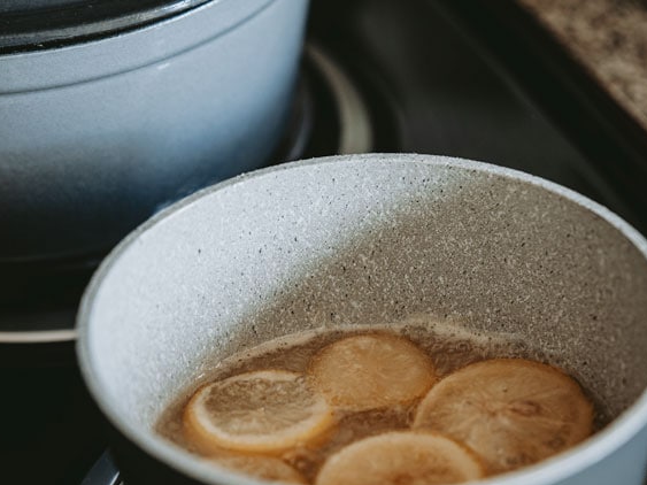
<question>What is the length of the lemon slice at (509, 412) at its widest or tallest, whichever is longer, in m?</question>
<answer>approx. 0.060 m</answer>
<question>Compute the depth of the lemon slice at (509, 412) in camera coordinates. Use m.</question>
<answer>approx. 0.487 m</answer>
